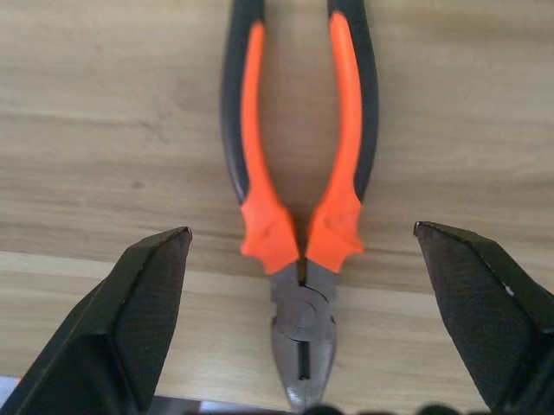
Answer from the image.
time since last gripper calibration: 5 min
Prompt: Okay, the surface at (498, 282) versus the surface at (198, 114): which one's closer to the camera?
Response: The surface at (498, 282).

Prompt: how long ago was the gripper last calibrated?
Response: 5 minutes ago

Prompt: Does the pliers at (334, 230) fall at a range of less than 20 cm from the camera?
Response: Yes.

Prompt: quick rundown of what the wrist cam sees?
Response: A pair of pliers with orange and black handles lies on a wood-grain surface, jaws toward the bottom of the frame. Two dark gripper fingers come in from the lower left and lower right.

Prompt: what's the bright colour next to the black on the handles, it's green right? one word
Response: Orange

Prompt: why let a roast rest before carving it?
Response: Resting helps the meat hold on to its juices when it's cut.

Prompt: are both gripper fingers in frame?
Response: Yes, one is visible on each side near the bottom.

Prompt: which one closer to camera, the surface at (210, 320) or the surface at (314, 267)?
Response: The surface at (314, 267).

